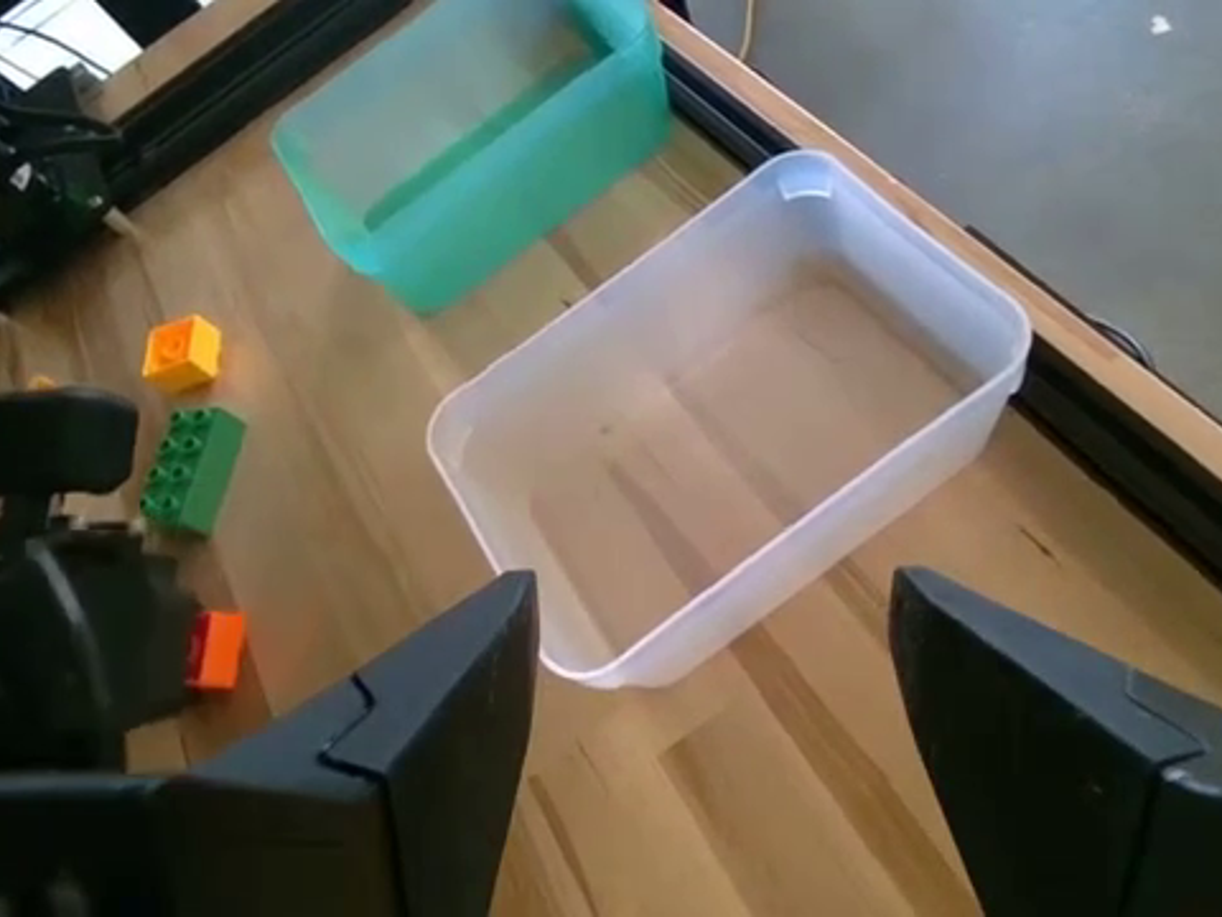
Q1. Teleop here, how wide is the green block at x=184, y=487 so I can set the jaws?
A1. roughly 39 mm

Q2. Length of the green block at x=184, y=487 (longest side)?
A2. roughly 62 mm

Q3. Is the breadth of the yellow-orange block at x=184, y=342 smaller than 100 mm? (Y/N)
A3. Y

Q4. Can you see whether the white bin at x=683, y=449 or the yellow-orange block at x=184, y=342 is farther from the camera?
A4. the yellow-orange block

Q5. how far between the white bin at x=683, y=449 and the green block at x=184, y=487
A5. roughly 250 mm

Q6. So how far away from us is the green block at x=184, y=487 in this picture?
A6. roughly 405 mm

